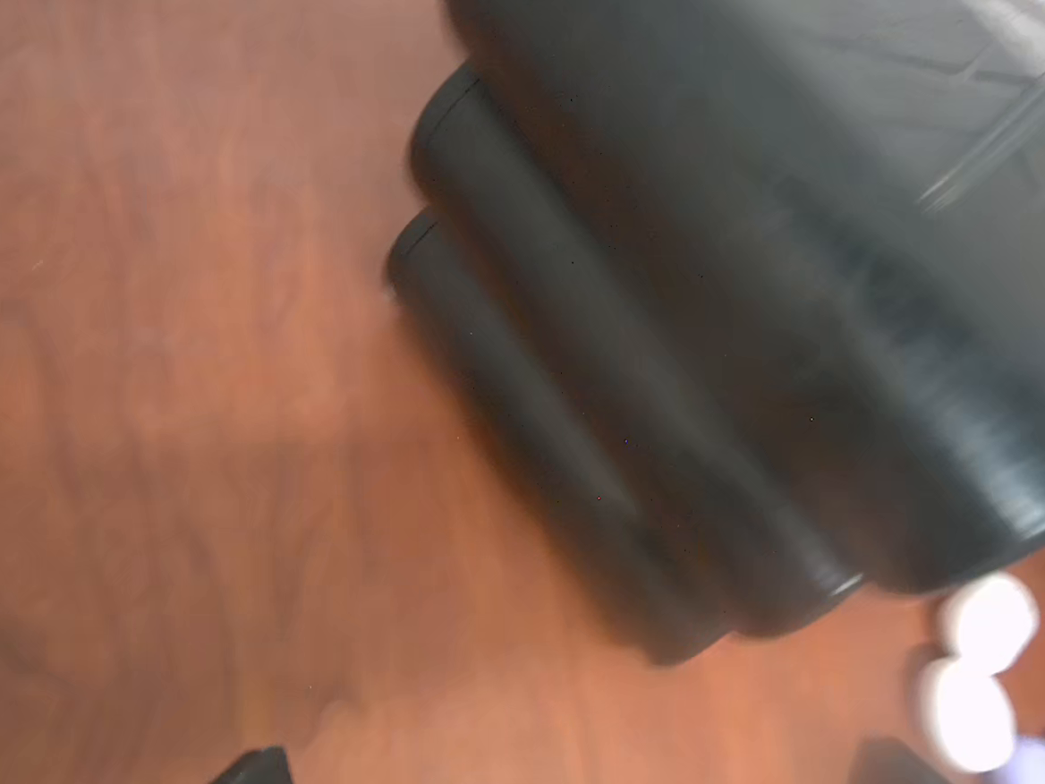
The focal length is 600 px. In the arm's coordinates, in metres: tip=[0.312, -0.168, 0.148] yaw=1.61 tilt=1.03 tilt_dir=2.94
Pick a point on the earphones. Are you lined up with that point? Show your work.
Earphones: pixel (991, 618)
Where the gripper would land if lowered straight down: (426, 775)
Gap right in the picture ≈ 0.294 m
Gap up in the picture ≈ 0.070 m
Picture right, in the arm's axes = (cos(yaw), sin(yaw)) = (cos(1.61), sin(1.61)) = (-0.039, 0.999)
Picture up, in the arm's axes = (-sin(yaw), cos(yaw)) = (-0.999, -0.039)
Move = gap right × picture right + gap up × picture up = 0.294 × (-0.039, 0.999) + 0.070 × (-0.999, -0.039) = (-0.081, 0.291) m
Target = tip + move = (0.312, -0.168) + (-0.081, 0.291) = (0.231, 0.123) m
Distance to move = √((-0.081)² + 0.291²) = 0.302 m
Lined up (within 0.02 m)? 0.302 ≥ 0.02, so no
